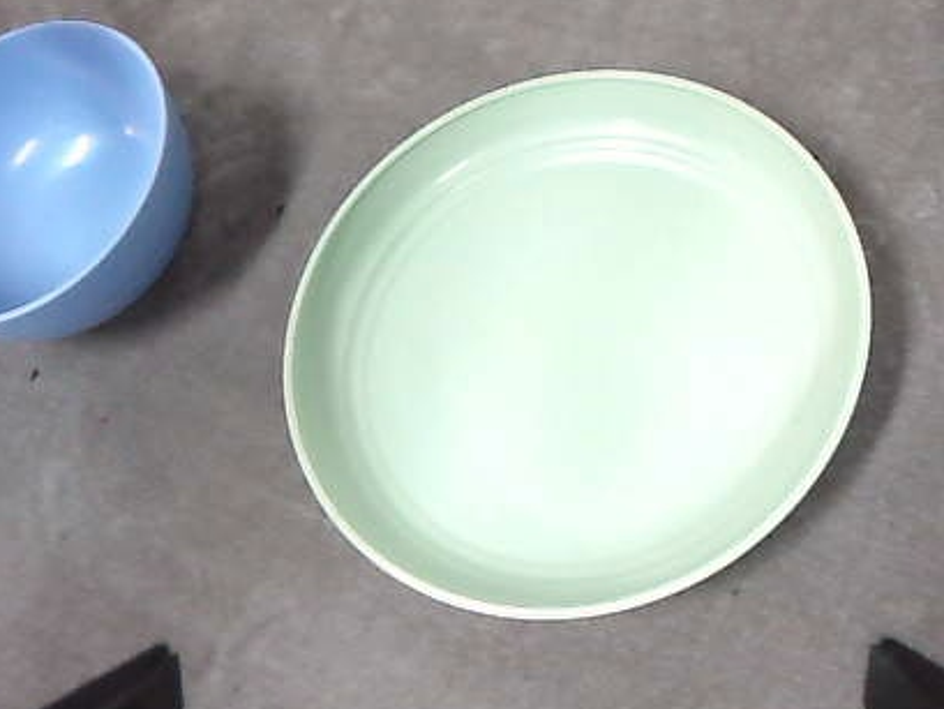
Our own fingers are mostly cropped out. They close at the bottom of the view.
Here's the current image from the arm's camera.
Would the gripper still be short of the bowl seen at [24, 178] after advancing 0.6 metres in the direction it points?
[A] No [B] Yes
[A] No
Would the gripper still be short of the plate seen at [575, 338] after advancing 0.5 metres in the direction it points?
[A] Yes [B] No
[B] No
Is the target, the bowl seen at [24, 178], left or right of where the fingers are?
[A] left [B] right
[A] left
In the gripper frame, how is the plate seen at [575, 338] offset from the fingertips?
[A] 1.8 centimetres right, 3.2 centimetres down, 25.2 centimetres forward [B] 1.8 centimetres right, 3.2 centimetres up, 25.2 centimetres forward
[A] 1.8 centimetres right, 3.2 centimetres down, 25.2 centimetres forward
